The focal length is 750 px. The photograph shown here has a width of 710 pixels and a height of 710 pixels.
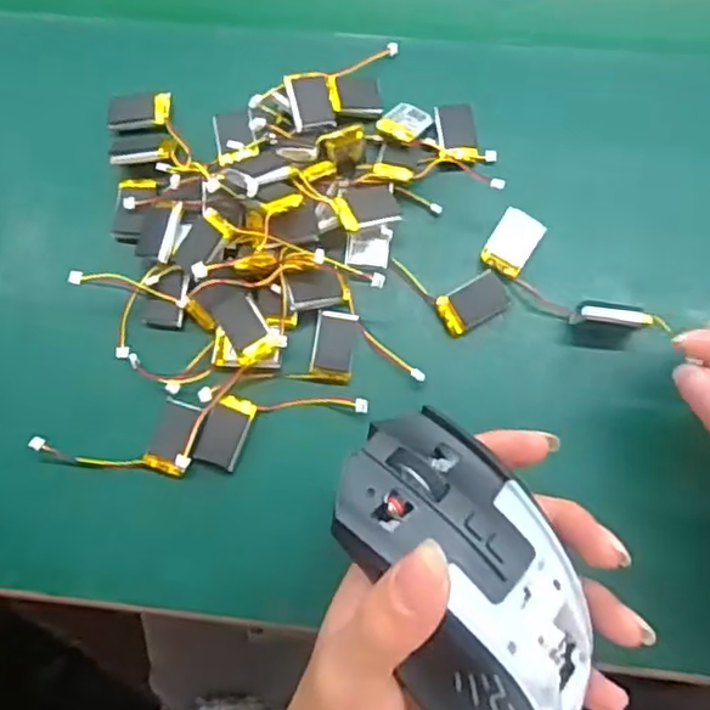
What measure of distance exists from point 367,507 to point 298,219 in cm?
14.9

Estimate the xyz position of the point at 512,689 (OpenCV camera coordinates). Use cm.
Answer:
(4.9, 10.3, 25.1)

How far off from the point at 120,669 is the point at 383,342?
42.6 centimetres

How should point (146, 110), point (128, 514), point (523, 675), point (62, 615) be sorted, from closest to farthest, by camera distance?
1. point (523, 675)
2. point (128, 514)
3. point (146, 110)
4. point (62, 615)

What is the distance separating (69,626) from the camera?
611 mm

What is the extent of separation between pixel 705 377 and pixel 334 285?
163 millimetres

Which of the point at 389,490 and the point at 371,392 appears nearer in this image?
the point at 389,490

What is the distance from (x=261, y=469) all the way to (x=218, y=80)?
21.5 centimetres

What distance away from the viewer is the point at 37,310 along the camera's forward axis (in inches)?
14.45

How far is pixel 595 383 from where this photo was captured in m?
0.364

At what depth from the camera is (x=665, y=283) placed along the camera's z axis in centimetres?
36.7

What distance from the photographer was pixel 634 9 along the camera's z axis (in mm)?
411

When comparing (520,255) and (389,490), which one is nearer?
(389,490)

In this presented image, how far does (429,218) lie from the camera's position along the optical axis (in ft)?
1.232

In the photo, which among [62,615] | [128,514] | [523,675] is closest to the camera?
[523,675]

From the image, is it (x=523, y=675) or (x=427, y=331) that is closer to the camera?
(x=523, y=675)

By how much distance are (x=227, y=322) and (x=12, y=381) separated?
0.359 ft

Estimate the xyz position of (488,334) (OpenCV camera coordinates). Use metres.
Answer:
(0.064, -0.011, 0.363)

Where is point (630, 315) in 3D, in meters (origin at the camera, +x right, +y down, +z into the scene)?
(0.124, -0.019, 0.340)

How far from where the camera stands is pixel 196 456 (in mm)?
347

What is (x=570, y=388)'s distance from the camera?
36.5cm

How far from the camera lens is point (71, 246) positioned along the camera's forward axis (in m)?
0.376

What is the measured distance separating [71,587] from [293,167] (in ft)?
0.715
